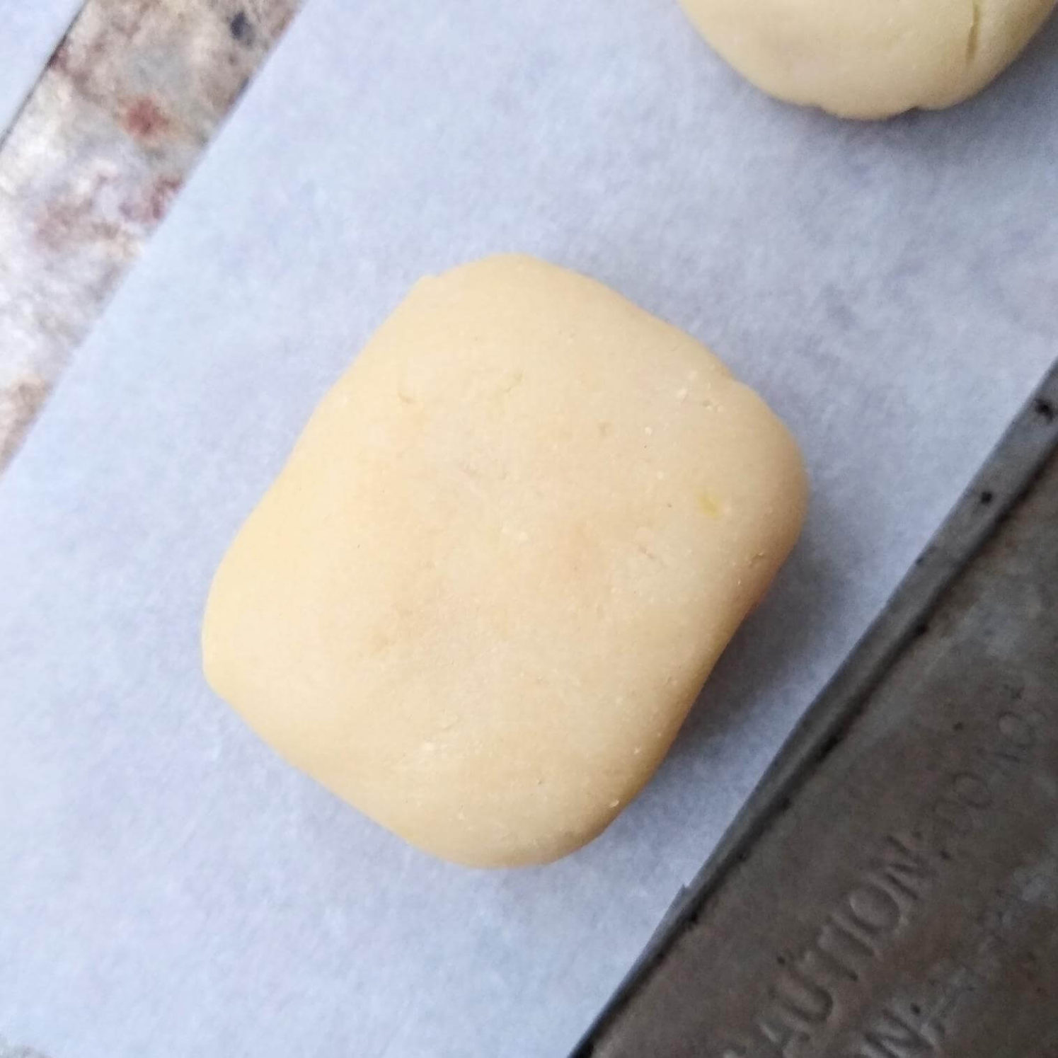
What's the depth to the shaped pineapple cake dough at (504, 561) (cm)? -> 14.0 cm
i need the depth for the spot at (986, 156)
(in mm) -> 161 mm
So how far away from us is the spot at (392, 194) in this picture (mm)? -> 165 mm
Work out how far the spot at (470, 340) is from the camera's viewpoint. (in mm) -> 143 mm
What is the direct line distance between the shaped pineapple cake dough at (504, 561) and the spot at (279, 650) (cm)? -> 2.1 cm
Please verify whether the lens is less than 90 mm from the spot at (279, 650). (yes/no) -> no
